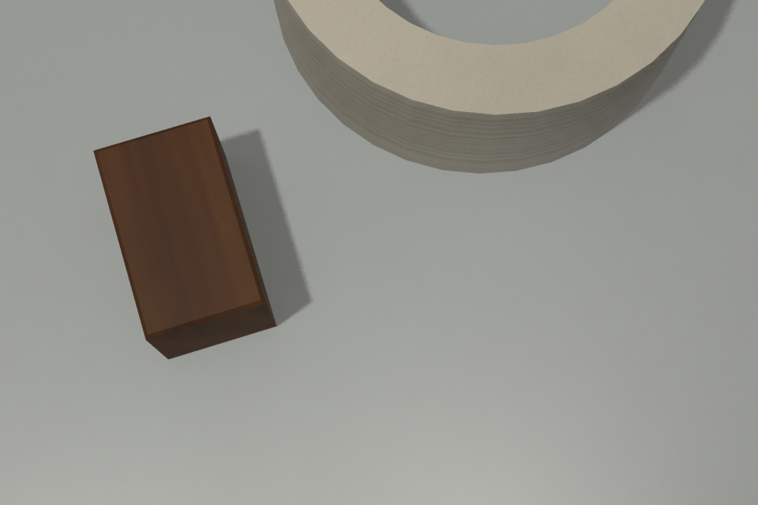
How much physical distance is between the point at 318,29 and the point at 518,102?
0.047m

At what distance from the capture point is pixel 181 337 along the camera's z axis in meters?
0.305

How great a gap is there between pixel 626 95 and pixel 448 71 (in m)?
0.046

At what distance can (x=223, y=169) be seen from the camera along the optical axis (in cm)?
30.3

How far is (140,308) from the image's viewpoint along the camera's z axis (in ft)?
0.972

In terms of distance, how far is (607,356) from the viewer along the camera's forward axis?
1.078 ft

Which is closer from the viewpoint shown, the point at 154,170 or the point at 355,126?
the point at 154,170

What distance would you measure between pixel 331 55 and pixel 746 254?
0.118 m

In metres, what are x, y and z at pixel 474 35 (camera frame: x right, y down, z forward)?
(0.025, -0.057, 0.347)

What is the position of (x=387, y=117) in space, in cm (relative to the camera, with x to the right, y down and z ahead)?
(0.2, -3.2, 31.3)

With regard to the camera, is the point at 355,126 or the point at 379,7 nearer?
the point at 379,7

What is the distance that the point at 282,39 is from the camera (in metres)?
0.346

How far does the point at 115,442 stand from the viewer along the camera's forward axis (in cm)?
32.4

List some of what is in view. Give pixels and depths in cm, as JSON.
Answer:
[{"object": "block", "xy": [184, 239], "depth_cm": 29.9}]

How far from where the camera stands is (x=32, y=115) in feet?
1.121

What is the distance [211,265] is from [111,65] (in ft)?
0.250

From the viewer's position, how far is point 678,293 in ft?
1.089
